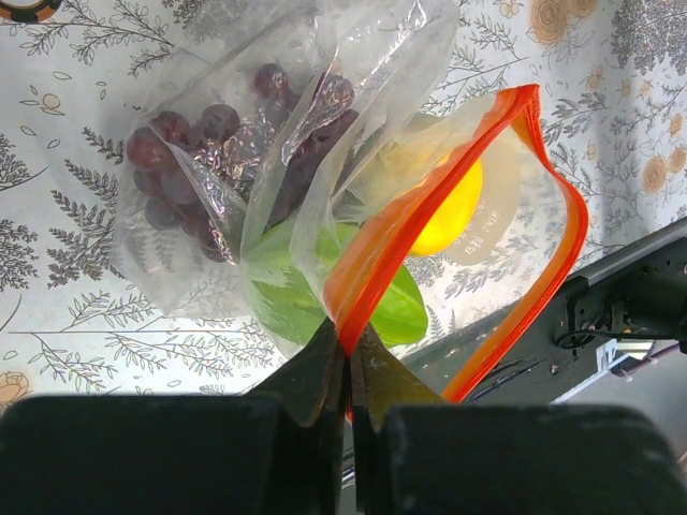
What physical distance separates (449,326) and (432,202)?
29.4cm

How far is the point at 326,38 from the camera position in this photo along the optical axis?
285 millimetres

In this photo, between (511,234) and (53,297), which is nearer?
(53,297)

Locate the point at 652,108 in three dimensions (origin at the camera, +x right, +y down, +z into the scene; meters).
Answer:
(0.305, -0.147, 0.446)

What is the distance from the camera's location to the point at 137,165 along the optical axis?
25.3 centimetres

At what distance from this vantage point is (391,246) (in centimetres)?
11.6

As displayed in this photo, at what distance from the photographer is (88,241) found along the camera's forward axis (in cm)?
26.3

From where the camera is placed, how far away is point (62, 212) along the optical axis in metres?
0.254

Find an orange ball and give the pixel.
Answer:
(444, 209)

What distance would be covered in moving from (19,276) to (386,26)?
26.5 cm

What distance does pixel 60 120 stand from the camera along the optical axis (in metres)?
0.245

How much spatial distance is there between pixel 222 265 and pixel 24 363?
12.2 cm

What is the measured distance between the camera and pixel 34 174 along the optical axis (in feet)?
0.804

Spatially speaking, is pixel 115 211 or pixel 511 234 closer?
pixel 115 211

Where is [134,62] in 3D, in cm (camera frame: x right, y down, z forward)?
(-11.3, -10.6, 25.3)

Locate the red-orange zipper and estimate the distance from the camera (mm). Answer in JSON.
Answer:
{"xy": [402, 247], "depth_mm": 116}

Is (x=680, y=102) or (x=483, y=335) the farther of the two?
(x=680, y=102)

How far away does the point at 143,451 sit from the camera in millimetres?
32

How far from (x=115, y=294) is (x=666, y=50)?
52.4 cm
